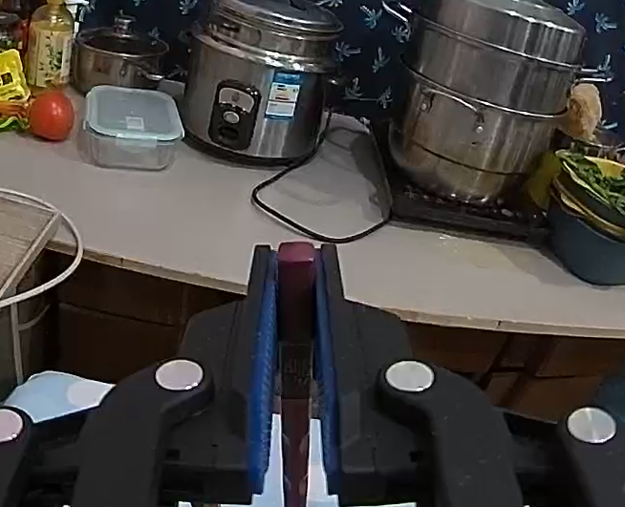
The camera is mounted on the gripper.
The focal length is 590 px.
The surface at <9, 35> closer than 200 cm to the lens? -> yes
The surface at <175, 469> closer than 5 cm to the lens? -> no
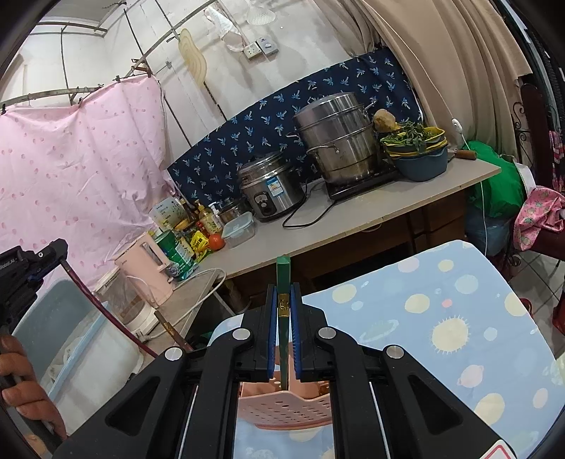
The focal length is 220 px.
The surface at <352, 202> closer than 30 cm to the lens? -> no
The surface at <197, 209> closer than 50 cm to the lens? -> no
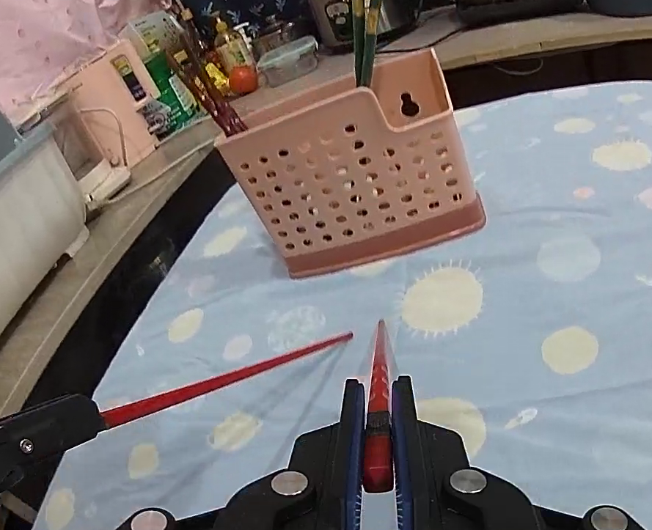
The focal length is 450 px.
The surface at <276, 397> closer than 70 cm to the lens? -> yes
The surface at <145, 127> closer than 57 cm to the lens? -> no
